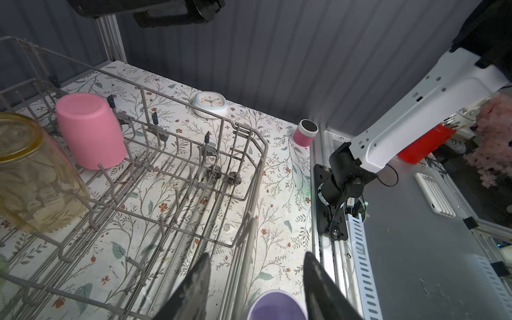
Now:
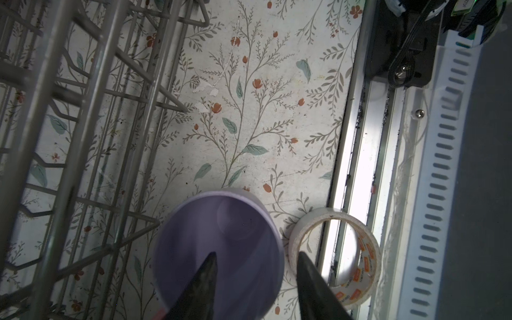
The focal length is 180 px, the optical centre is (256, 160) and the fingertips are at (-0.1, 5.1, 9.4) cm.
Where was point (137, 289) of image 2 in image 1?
out of view
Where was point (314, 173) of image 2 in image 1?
[303, 295]
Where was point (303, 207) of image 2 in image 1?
out of view
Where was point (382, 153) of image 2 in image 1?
[337, 280]
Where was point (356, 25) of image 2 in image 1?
[309, 206]
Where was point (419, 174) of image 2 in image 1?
[359, 294]
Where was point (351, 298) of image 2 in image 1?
out of view
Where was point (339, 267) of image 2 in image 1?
out of view
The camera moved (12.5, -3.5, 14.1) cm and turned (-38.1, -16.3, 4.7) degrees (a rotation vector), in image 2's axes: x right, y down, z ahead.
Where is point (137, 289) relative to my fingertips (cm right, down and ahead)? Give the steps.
Match in image 1: out of view, so can't triangulate
Depth ≈ 20.9 cm
Right of the camera ≈ -13.9 cm
Down from the camera ≈ 14.1 cm
Offset = (right, down, depth) - fingertips = (-13.9, 14.1, 20.9) - (-0.1, 5.1, 9.4) = (-13.8, 9.0, 11.5) cm
Would the fingertips close on that exact spot? no
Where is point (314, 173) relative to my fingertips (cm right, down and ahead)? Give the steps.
Match in image 1: (303, 295)
Lens distortion: small
Without the rotation = (303, 295) rotated by (38.1, 16.3, -4.7) degrees = (354, 156)
Parallax in x = 354 - 314 = 40 px
Pixels from centre = 354 - 256 = 98 px
Depth = (focal length × move right - pixels from centre × move ahead) / parallax = (180 × 12.5 - 98 × 14.1) / 40 = (2250 - 1381.8) / 40 = 868.2 / 40 = 21.7 cm
Right of the camera = (x - centre x) × depth / focal length = (314 - 256) × 21.7 / 180 = 7.0 cm
Down from the camera = (y - centre y) × depth / focal length = (173 - 160) × 21.7 / 180 = 1.6 cm
Offset = (right, down, depth) - fingertips = (7.0, 1.6, 21.7) - (-0.1, 5.1, 9.4) = (7.1, -3.5, 12.3) cm
Would the fingertips close on that exact spot? no
